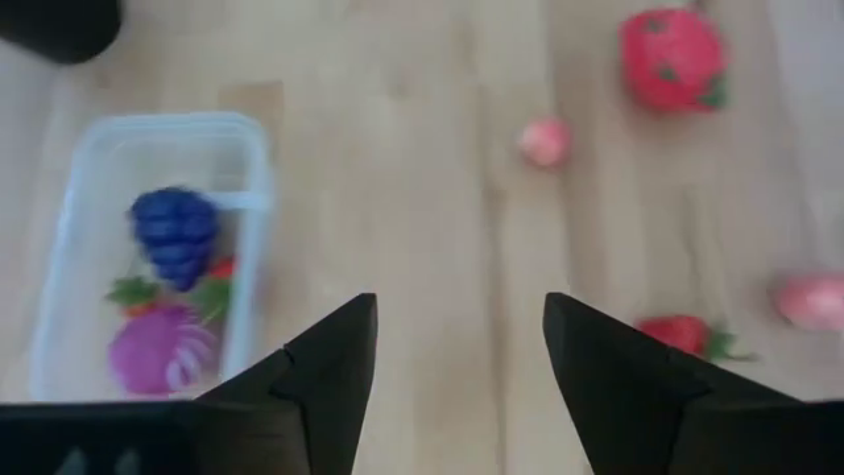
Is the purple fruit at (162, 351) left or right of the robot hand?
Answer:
left
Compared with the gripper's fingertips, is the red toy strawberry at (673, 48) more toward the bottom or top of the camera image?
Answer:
top
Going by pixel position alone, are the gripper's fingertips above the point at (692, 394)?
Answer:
yes
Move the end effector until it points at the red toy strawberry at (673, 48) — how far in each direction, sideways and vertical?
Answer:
right: 125 mm and up: 76 mm
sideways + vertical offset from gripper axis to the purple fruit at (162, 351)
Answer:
left: 152 mm and down: 78 mm
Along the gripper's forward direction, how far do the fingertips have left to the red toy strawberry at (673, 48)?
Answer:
157 mm
